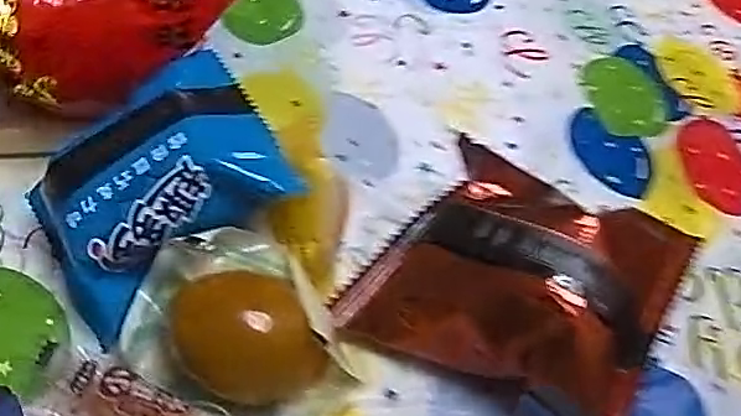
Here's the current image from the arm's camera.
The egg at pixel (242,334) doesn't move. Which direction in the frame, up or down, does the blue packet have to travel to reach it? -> down
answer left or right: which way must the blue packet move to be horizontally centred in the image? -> right
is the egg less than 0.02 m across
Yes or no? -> no
